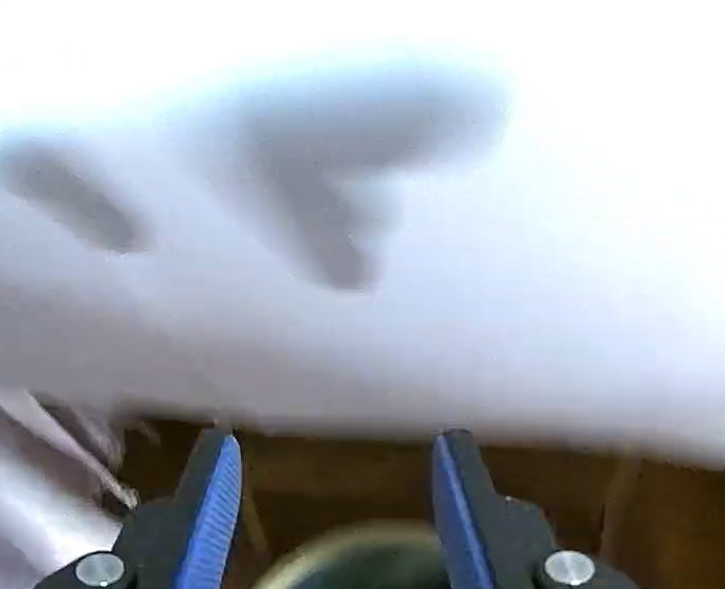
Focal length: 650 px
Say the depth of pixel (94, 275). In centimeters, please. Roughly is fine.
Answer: Approximately 16 centimeters
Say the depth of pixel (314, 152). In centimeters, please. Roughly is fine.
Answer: Approximately 12 centimeters
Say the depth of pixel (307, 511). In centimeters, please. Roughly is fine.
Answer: Approximately 71 centimeters
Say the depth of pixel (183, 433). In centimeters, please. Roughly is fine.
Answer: Approximately 79 centimeters
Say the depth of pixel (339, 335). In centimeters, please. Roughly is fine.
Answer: Approximately 17 centimeters
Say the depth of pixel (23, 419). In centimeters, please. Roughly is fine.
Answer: Approximately 59 centimeters
